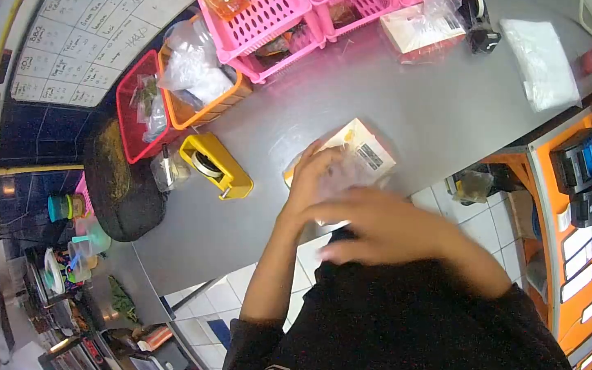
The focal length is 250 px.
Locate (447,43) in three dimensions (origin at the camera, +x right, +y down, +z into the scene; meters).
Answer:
(0.321, -0.315, 0.413)

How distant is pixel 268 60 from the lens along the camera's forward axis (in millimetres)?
587

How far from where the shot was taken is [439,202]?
1.210 meters

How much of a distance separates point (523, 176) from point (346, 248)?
0.629 meters

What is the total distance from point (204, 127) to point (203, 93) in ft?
0.361

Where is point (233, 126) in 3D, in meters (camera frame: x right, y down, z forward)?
(-0.173, -0.158, 0.659)

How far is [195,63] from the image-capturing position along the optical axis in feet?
1.786

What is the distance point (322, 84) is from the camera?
1.971ft

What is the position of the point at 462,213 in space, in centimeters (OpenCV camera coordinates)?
(93.5, 16.7, 119.8)

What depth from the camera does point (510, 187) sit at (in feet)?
2.507

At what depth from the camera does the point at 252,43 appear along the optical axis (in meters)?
0.401

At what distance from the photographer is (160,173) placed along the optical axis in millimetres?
673

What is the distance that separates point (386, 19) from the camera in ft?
1.443

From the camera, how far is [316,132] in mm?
618

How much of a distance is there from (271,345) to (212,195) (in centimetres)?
48.0
